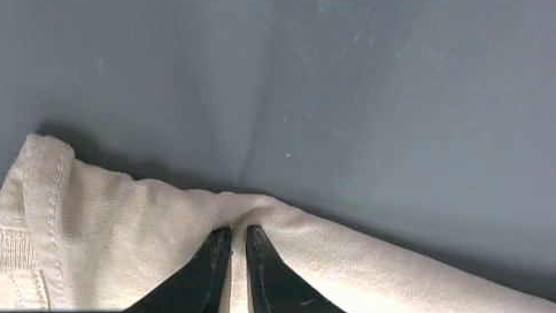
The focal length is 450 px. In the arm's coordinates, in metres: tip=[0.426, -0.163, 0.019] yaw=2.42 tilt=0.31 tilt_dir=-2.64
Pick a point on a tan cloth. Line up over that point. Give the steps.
Tan cloth: at (76, 235)
Where the gripper would land: (237, 234)
Error right in the picture: about -0.049 m
Error up in the picture: about 0.009 m
Picture right, in the arm's axes = (cos(yaw), sin(yaw)) = (cos(2.42), sin(2.42)) = (-0.751, 0.661)
Picture up, in the arm's axes = (-sin(yaw), cos(yaw)) = (-0.661, -0.751)
Move = error right * picture right + error up * picture up = -0.049 * (-0.751, 0.661) + 0.009 * (-0.661, -0.751) = (0.031, -0.039) m
New position = tip + move = (0.426, -0.163) + (0.031, -0.039) = (0.457, -0.202) m
Length of the move = sqrt(0.031^2 + (-0.039)^2) = 0.050 m
Lined up already (within 0.02 m)? 0.050 >= 0.02, so no
